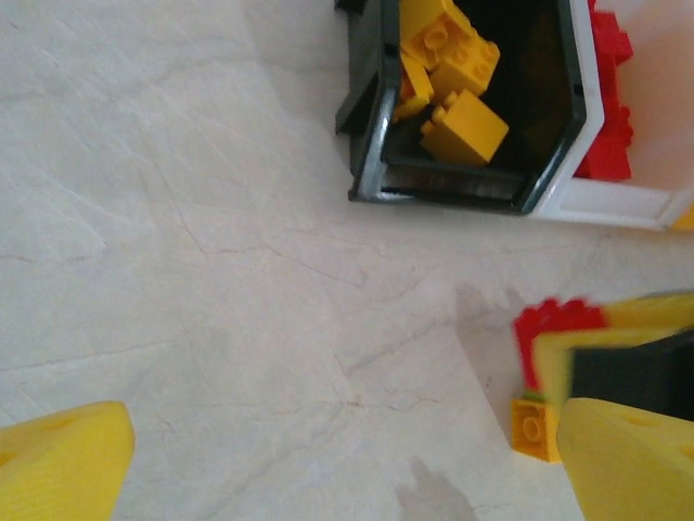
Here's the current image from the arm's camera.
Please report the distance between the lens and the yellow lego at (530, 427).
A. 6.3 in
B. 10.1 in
B.
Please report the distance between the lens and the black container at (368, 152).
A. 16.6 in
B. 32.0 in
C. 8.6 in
C.
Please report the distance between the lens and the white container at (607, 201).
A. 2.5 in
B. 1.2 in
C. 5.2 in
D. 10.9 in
D.
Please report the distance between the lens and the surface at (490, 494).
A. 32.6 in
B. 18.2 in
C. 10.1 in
C.
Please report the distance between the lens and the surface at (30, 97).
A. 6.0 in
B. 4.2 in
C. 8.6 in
C.
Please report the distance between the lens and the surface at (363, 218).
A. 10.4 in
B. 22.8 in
A.
